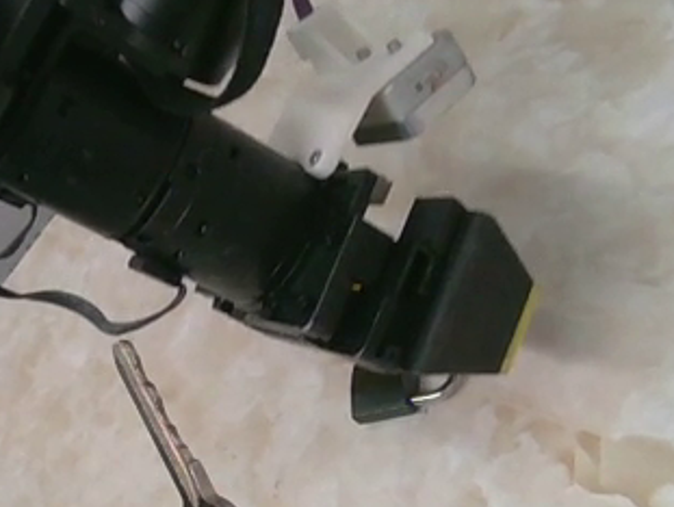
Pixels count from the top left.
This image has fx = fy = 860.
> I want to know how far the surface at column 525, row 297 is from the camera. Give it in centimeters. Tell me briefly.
Somewhere near 30.8 centimetres.
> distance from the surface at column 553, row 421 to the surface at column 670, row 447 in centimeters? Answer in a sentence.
It's about 4.4 centimetres.
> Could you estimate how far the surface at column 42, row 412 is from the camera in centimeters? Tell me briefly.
Around 53.8 centimetres.
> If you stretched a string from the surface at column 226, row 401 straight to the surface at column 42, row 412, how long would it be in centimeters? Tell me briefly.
Roughly 16.5 centimetres.
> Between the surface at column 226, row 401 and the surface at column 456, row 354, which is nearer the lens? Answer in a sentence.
It looks like the surface at column 456, row 354 is nearer.
